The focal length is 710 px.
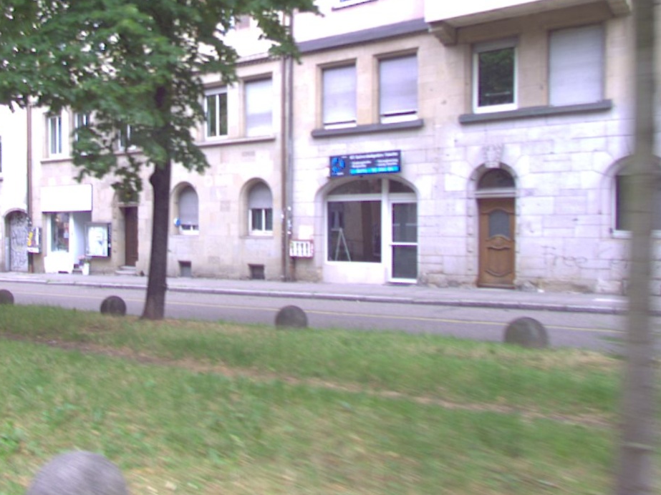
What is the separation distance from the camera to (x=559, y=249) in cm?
1778

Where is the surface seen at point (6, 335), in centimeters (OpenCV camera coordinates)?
(-458, 124, 958)

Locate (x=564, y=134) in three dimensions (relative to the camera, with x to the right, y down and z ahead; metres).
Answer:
(5.26, -2.54, 17.61)

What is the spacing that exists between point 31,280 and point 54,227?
293 centimetres

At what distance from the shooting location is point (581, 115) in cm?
1741

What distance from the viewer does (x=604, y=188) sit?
683 inches

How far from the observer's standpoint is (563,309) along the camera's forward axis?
15190 millimetres

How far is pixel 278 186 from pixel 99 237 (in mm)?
8403

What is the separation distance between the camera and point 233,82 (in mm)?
9432

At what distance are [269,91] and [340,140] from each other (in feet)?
10.4

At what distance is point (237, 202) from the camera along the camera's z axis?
22635mm

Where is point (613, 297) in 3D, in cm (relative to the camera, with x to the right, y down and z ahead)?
(580, 102, 1636)

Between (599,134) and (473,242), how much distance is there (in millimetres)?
3707

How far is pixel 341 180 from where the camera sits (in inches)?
817

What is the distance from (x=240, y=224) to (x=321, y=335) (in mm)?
14113

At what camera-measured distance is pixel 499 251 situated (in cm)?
1893

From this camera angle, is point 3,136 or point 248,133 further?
point 3,136

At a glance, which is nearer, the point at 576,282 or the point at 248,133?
the point at 576,282

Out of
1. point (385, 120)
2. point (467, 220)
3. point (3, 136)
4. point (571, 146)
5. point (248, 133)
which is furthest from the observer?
point (3, 136)

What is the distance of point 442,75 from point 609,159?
14.5 feet

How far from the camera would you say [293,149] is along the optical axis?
2136cm

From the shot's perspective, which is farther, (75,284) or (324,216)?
(75,284)

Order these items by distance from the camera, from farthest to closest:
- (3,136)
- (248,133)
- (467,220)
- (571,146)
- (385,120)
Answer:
(3,136)
(248,133)
(385,120)
(467,220)
(571,146)
